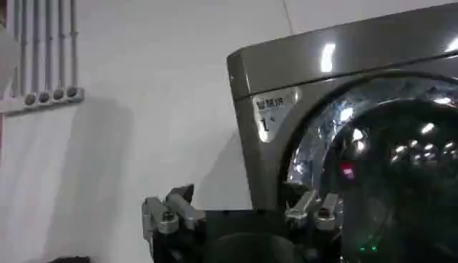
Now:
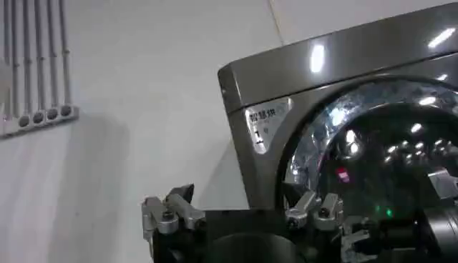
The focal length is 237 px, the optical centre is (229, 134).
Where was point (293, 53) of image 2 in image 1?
[304, 43]
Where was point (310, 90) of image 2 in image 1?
[319, 81]
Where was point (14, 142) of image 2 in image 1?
[20, 120]
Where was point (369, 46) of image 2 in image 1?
[383, 41]
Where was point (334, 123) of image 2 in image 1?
[342, 118]
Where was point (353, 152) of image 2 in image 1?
[359, 148]
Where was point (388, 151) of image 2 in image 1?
[396, 149]
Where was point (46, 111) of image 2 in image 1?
[53, 91]
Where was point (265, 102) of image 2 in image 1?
[273, 91]
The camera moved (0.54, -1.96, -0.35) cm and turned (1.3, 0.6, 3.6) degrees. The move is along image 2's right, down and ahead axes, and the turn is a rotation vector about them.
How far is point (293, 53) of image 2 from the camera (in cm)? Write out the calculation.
Same point in image 1: (304, 43)
Lens distortion: small
Without the rotation = (304, 43) rotated by (-1.3, -0.6, -3.6) degrees = (295, 45)
Shift in y = 45 − 53 = -8 px, too small to triangulate
Estimated depth ≈ 62.1 cm
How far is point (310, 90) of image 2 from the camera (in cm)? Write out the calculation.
Same point in image 1: (319, 81)
Lens distortion: small
Without the rotation = (319, 81) rotated by (-1.3, -0.6, -3.6) degrees = (312, 81)
Shift in y = 81 − 90 = -9 px, too small to triangulate
Estimated depth ≈ 59.8 cm
